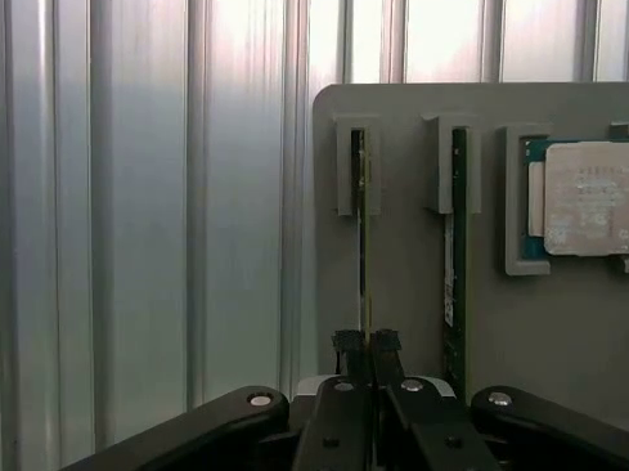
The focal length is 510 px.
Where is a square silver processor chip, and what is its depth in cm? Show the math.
Pixel: (596, 193)
Opposite edges: (596, 142), (596, 255)
Size in pixels = 255 - 142 = 113 px
Actual size ~ 4.3 cm
Depth = focal length * actual size / size in pixels = 510 * 4.3 / 113 = 19.4 cm
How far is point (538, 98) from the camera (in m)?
0.202
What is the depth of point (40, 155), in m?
0.207
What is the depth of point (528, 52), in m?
0.208
